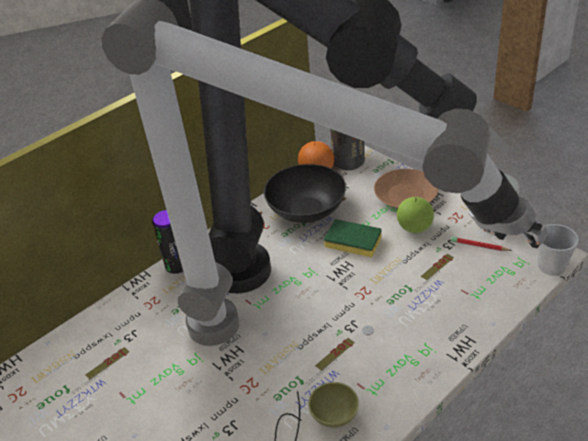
(1) Of the bowl at column 333, row 404 and the sponge at column 353, row 238, which has the smaller depth?
A) the sponge
B) the bowl
Solution: B) the bowl
(2) How far apart are the bowl at column 333, row 404 and the can at column 166, row 243 in real space, point to point?
A) 0.47 m
B) 0.23 m
Solution: A) 0.47 m
(3) Say the depth of the spot at column 220, row 184.
A) 1.83 m
B) 1.29 m
Solution: B) 1.29 m
(4) the depth at the can at column 166, row 243?
A) 6.87 m
B) 3.14 m
C) 1.44 m
Solution: C) 1.44 m
(5) Which sits in front relative to the camera, the spot at column 418, row 225 or the spot at column 201, row 5?
A) the spot at column 418, row 225
B) the spot at column 201, row 5
Solution: B) the spot at column 201, row 5
(6) Out of the spot at column 310, row 402 and the spot at column 81, row 296, which one is the farther away?
A) the spot at column 310, row 402
B) the spot at column 81, row 296
Solution: B) the spot at column 81, row 296
